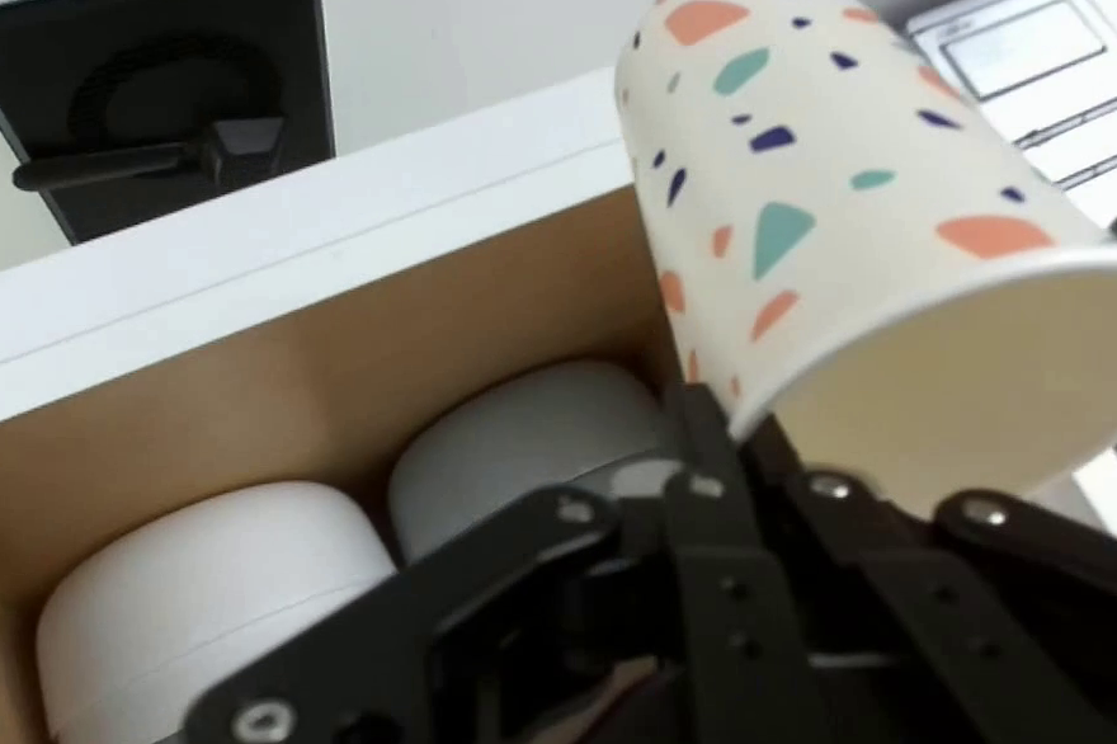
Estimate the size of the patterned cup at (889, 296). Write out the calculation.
Actual span ≈ 12.7 cm
Edges: (617, 65), (1085, 462)
Apparent span = √((1085 − 617)² + (462 − 65)²) = 614 px
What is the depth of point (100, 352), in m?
0.300
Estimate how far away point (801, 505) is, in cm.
12.4
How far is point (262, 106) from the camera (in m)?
0.531
